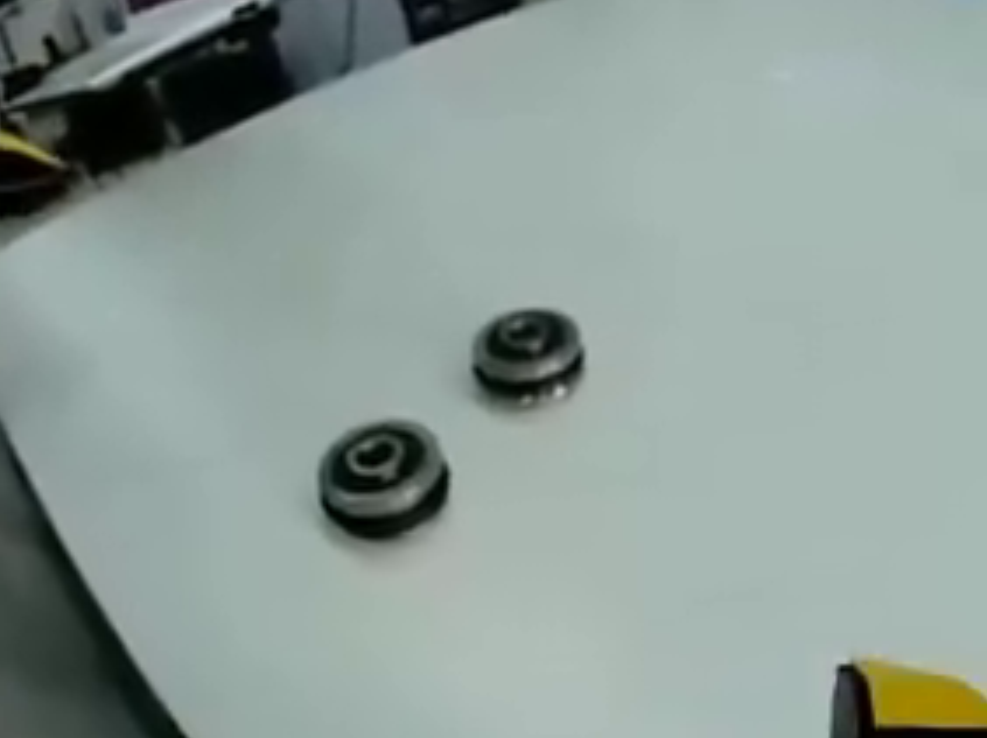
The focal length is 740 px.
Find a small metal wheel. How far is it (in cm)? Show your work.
Pixel: (386, 480)
Edge pixels: (324, 499), (443, 460)
Apparent size = √((443 - 324)² + (499 - 460)²) = 125 px
True size ≈ 4.1 cm
Distance = focal length · true size / apparent size = 740 · 4.1 / 125 = 24.3 cm
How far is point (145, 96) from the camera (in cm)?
347.7
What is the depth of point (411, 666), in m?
0.192
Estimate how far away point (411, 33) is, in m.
2.190
